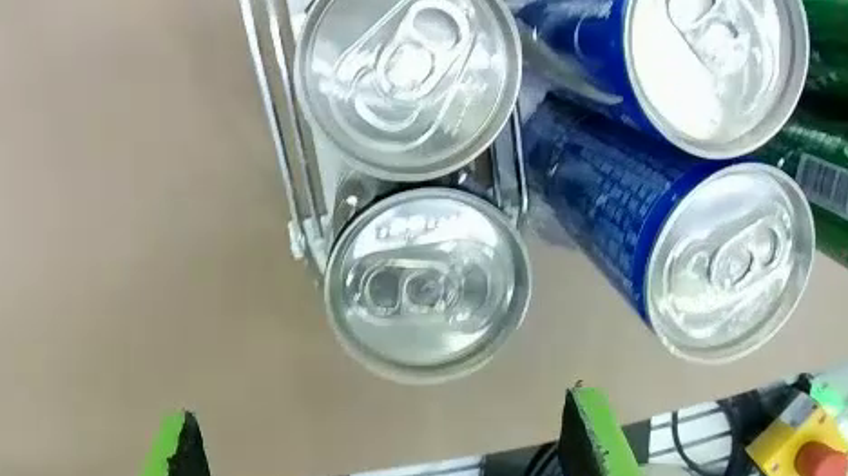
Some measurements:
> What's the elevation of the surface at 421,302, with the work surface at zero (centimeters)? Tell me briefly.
Measured up from the work surface, the surface at 421,302 is at 12.5 centimeters.
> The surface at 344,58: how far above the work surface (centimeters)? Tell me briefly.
The surface at 344,58 is 12.3 centimeters above the work surface.
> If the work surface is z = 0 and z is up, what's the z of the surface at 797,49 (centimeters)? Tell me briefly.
The surface at 797,49 is 14.2 centimeters above the work surface.
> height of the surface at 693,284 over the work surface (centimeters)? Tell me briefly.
Relative to the work surface, the height of the surface at 693,284 is 14.2 centimeters.
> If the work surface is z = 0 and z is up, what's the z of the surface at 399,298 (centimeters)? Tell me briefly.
Measured up from the work surface, the surface at 399,298 is at 12.5 centimeters.
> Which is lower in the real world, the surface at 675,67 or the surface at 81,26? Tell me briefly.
Of the surface at 675,67 and the surface at 81,26, the surface at 81,26 is lower.
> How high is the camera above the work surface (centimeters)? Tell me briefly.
The lens's height over the work surface is 27.4 centimeters.
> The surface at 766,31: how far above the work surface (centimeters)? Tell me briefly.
The surface at 766,31 is 14.1 centimeters above the work surface.
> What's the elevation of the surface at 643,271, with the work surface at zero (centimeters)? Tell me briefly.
Relative to the work surface, the height of the surface at 643,271 is 14.0 centimeters.
